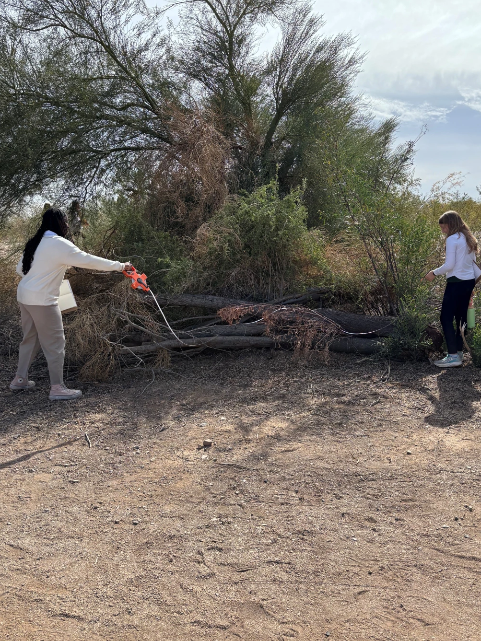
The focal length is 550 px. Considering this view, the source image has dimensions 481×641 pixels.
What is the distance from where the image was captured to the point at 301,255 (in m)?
6.85

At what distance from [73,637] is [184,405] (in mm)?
2750

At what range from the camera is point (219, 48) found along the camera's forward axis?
8982mm

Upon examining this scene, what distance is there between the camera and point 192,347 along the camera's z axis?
241 inches

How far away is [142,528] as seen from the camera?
3131mm

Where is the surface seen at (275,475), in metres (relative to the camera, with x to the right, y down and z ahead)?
(0.23, 1.03, 3.68)

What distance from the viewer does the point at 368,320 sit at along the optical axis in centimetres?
597

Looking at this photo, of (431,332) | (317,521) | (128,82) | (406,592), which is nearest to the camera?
(406,592)

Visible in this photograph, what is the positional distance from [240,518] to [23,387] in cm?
317

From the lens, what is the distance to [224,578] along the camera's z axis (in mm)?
2688

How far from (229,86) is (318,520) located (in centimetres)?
780

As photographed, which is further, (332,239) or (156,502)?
(332,239)

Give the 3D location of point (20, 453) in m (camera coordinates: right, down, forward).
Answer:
(-1.68, 1.01, 4.19)

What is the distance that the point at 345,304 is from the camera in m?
6.65

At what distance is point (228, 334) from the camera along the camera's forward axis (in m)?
6.10

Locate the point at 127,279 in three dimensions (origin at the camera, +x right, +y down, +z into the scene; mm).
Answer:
(-1299, -468, 6317)

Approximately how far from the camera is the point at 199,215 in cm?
726

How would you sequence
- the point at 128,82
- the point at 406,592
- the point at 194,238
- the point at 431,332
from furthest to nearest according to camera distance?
1. the point at 128,82
2. the point at 194,238
3. the point at 431,332
4. the point at 406,592

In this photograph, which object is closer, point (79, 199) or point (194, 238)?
point (194, 238)

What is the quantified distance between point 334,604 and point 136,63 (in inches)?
322

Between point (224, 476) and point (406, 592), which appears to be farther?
point (224, 476)

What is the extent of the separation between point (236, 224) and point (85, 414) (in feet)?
9.89

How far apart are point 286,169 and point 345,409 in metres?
5.36
